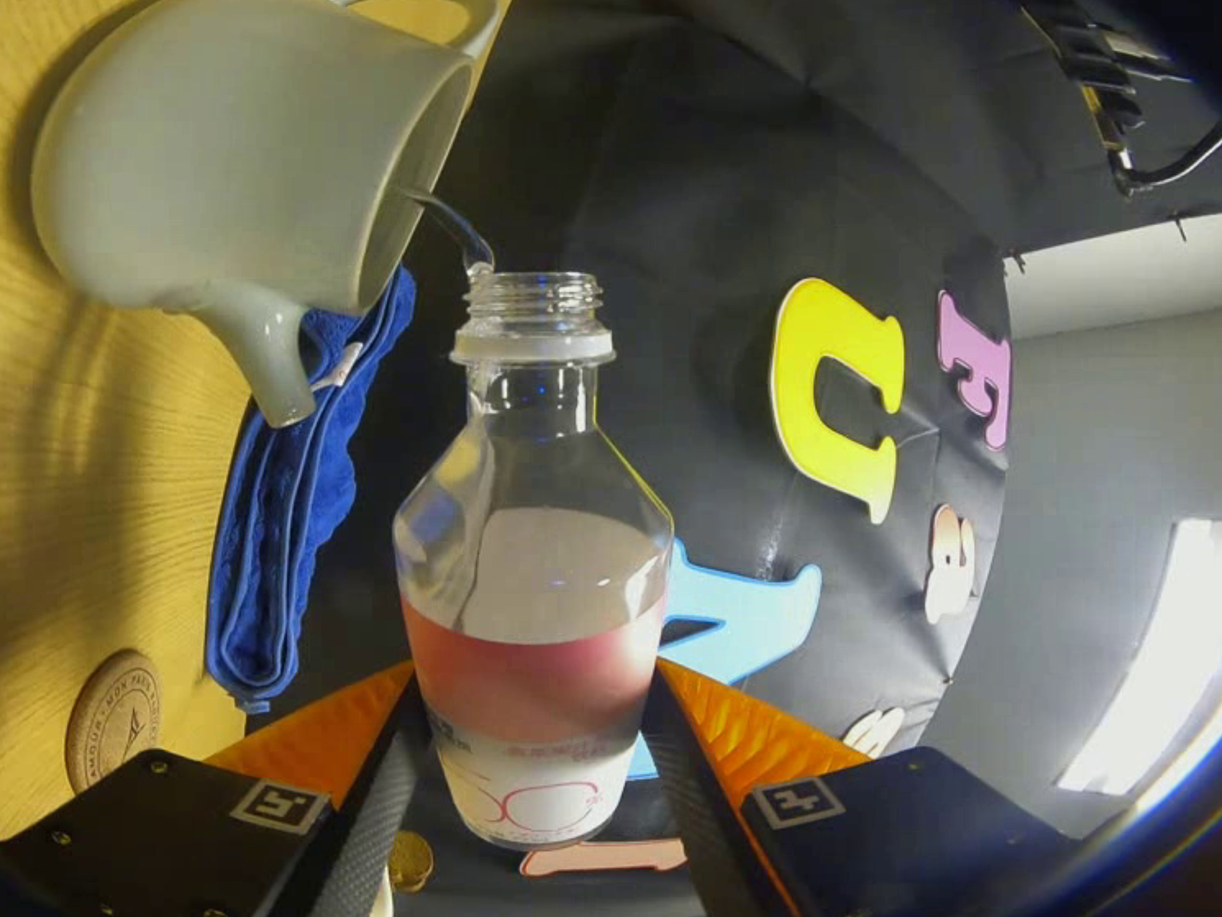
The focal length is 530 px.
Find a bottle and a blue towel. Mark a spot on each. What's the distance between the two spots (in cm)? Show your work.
Bottle: at (527, 524), depth ≈ 8.9 cm
Blue towel: at (294, 474), depth ≈ 25.8 cm
Difference in the image plane ≈ 12.7 cm
Depth difference = 25.8 - 8.9 = 16.9 cm
Total distance = √(difference in the image plane² + depth difference²) = √(12.7² + 16.9²) = 21.1 cm
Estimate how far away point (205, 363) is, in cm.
19.5
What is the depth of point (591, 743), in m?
0.098
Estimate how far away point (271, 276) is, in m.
0.068
